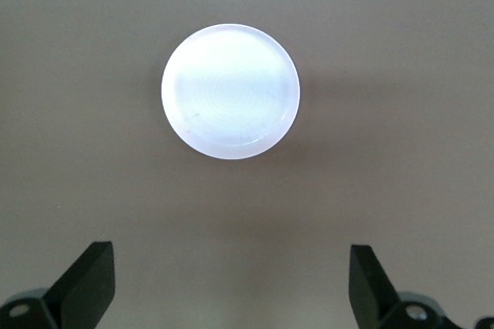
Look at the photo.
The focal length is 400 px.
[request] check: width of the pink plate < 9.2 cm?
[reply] No.
